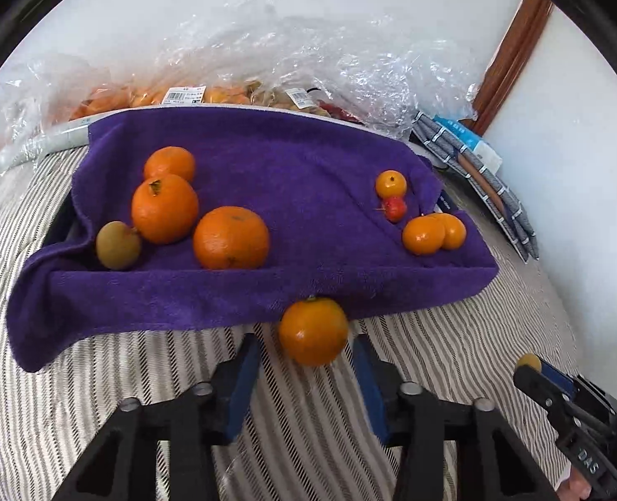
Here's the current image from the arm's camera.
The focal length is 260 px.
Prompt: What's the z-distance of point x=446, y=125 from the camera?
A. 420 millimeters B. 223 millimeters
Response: A. 420 millimeters

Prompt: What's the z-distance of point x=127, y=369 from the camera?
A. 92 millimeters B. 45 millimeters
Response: A. 92 millimeters

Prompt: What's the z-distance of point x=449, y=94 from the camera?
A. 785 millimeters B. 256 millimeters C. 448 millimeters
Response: B. 256 millimeters

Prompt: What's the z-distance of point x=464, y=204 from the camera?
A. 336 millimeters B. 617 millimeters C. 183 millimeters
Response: A. 336 millimeters

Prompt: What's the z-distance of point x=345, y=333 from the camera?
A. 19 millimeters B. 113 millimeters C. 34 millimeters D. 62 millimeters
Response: B. 113 millimeters

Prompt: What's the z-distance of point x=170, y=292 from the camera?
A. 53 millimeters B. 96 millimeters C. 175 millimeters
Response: B. 96 millimeters

